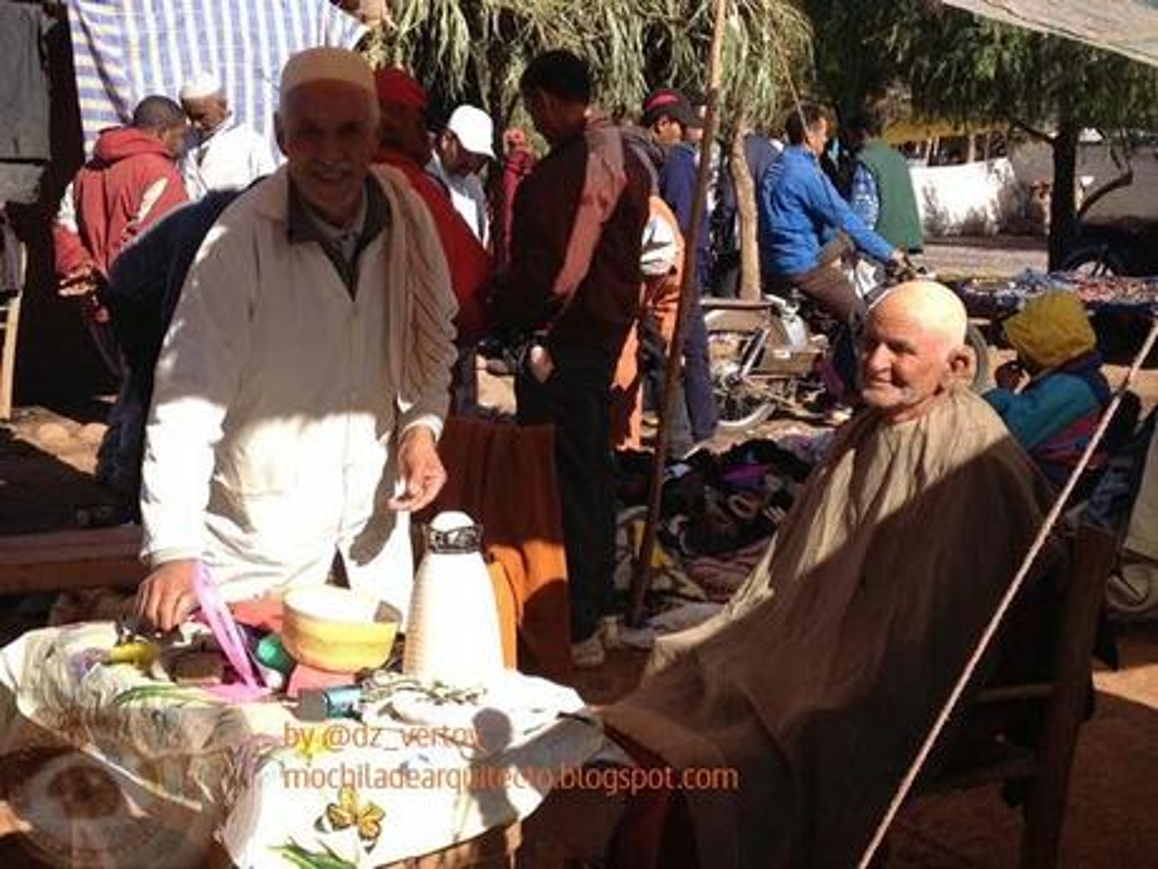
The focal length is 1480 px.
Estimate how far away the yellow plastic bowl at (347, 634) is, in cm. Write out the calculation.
Endpoints: (280, 627), (400, 627)
Real size ≈ 20.1 cm
Size in the image = 400 - 280 = 120 px
Distance = focal length · real size / size in the image = 1480 · 20.1 / 120 = 247.9 cm
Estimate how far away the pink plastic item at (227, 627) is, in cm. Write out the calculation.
Endpoints: (196, 566), (256, 699)
Real size ≈ 25.1 cm
Size in the image = √((256 - 196)² + (699 - 566)²) = 146 px
Distance = focal length · real size / size in the image = 1480 · 25.1 / 146 = 254.4 cm
